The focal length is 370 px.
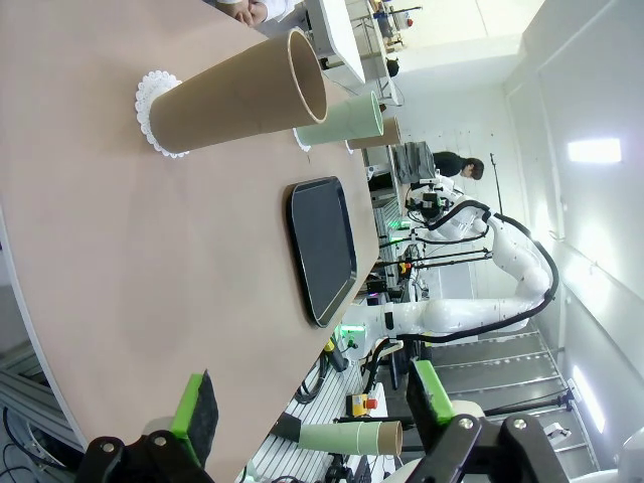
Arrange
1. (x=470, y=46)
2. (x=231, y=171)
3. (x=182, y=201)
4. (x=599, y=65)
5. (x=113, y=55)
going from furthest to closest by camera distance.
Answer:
(x=470, y=46) > (x=599, y=65) > (x=231, y=171) > (x=182, y=201) > (x=113, y=55)

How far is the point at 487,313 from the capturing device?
106.7 cm

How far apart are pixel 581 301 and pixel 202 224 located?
13.706 feet

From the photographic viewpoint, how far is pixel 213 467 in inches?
12.93

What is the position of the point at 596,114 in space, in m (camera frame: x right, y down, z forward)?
(2.406, -1.146, 2.379)

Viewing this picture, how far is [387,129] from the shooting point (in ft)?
3.353

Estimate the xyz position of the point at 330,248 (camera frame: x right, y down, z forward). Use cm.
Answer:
(2.2, 0.5, 76.8)

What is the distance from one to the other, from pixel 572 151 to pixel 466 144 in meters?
1.311

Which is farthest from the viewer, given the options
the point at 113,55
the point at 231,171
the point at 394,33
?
the point at 394,33

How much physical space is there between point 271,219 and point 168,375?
0.965 feet

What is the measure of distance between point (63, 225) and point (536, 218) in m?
4.677

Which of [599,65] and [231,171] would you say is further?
[599,65]

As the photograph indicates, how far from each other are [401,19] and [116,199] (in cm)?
451.6

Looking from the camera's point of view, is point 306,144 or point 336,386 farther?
point 336,386

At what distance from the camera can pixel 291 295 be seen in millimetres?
572

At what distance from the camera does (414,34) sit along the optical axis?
367.0 centimetres

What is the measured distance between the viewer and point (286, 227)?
1.930 feet

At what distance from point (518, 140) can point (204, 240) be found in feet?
14.342

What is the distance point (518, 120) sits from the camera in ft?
11.986

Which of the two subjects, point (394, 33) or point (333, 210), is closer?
point (333, 210)

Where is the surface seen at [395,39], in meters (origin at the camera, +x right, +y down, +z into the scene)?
(0.873, -2.373, 3.689)

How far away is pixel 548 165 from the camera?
3.674 meters

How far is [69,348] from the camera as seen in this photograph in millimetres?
211
